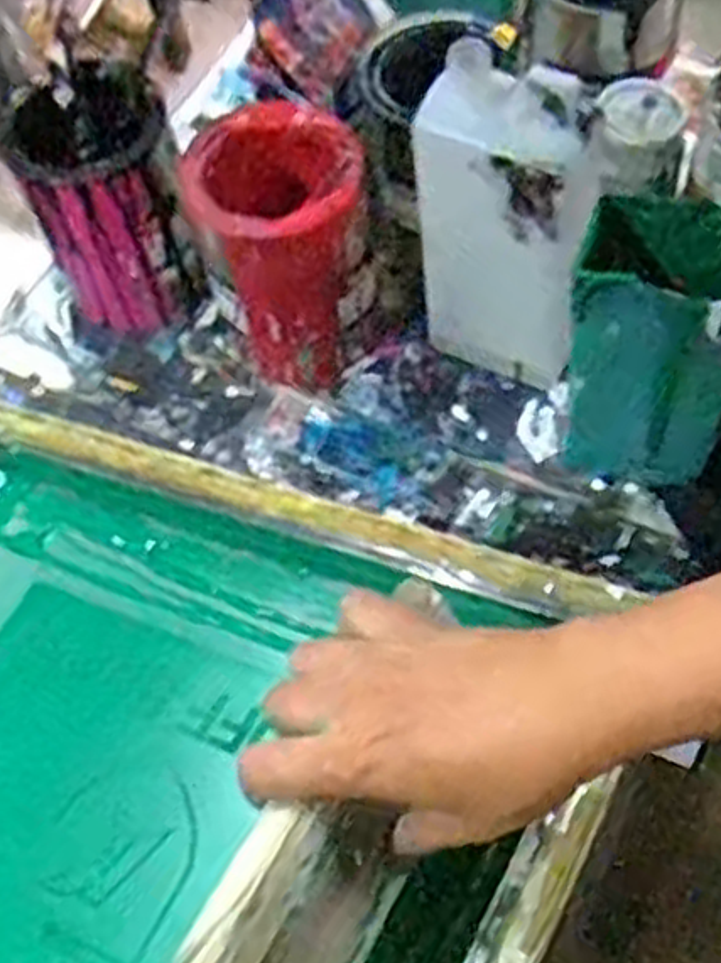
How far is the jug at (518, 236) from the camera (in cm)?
68.8
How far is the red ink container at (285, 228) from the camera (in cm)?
74.9
